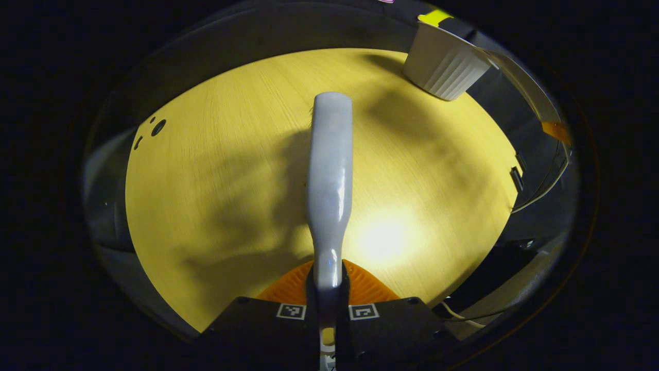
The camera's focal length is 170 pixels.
From the camera, how far is pixel (324, 204) (metres)? Round it. 0.10
In this picture, how far from the camera is pixel (242, 202) (metres)? Round it. 0.16
Please tell me the depth of pixel (204, 266) as seen from the camera. In metres, please. Round it. 0.13
Work out how far pixel (210, 241) is from the camera's viewpoint. In metres, please. Round it. 0.14
Along the viewing direction, how far away is pixel (389, 174) (metres)? Round it. 0.18
i need the depth for pixel (423, 280)
In metres, please. Round it. 0.15
From this vantage point, how far off is pixel (225, 172) (metres)? Round it. 0.16
How far is it from pixel (423, 280) over to pixel (242, 202) (metres)? Round it. 0.24
